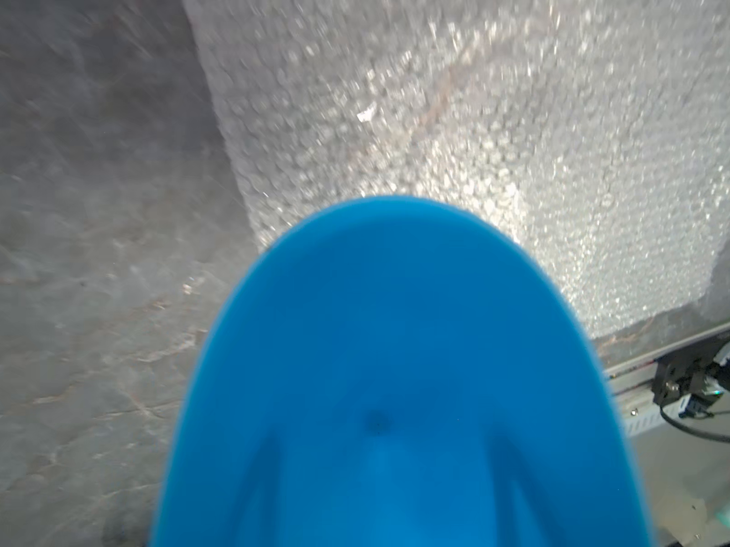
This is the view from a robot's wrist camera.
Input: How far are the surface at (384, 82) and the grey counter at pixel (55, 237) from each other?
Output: 193 mm
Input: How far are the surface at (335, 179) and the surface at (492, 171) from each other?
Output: 107 mm
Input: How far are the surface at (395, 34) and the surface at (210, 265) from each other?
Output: 163 mm
